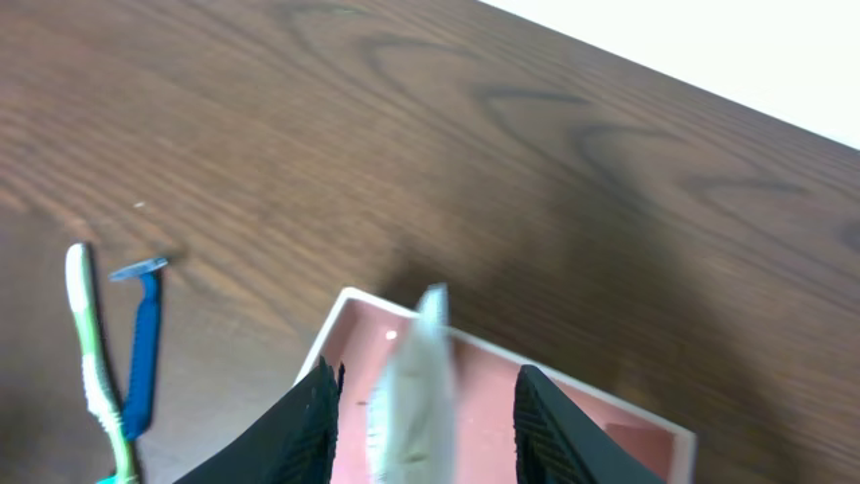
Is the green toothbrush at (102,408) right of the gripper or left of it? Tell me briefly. To bring the tool in line with the green toothbrush at (102,408), nudge it left.
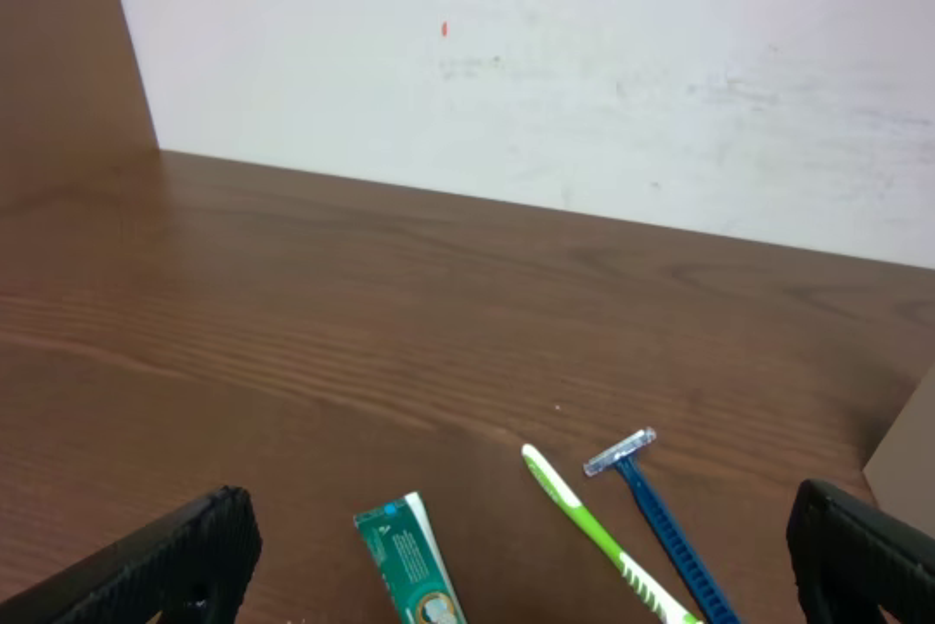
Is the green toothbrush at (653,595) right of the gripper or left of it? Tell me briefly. To bring the tool in line with the green toothbrush at (653,595), nudge it right.
